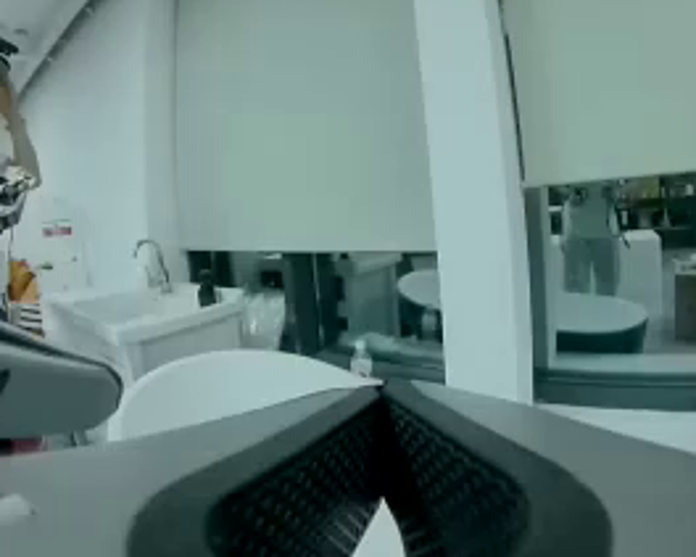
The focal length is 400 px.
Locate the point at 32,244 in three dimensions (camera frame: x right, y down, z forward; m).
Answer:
(-2.060, -0.136, 2.296)

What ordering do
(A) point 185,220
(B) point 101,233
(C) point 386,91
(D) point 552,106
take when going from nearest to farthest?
(D) point 552,106
(C) point 386,91
(A) point 185,220
(B) point 101,233

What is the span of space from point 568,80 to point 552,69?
0.053 m

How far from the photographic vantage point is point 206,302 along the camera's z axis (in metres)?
1.509

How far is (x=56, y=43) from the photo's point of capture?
2.633 m

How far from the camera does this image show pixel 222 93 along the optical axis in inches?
65.76

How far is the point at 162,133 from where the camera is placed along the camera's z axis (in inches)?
75.01

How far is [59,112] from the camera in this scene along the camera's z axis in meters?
2.686

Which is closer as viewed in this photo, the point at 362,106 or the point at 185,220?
the point at 362,106

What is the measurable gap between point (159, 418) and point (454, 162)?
1034 mm

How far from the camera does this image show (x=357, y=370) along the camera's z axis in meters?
1.350

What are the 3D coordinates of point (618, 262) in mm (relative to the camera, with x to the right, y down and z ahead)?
(977, -23, 1271)

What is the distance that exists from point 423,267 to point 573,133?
97.6 cm

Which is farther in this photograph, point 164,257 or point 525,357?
point 164,257

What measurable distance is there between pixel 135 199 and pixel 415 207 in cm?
152.0

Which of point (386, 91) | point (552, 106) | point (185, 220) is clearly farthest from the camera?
point (185, 220)

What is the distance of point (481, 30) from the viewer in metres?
0.839

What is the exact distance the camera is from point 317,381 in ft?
4.221

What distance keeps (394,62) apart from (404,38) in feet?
0.277

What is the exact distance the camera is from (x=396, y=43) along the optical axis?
1.120 meters

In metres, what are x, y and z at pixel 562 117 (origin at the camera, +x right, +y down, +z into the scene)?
(0.564, -0.407, 0.892)

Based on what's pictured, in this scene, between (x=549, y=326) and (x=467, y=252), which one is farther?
(x=549, y=326)

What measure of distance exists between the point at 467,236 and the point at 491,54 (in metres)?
0.471
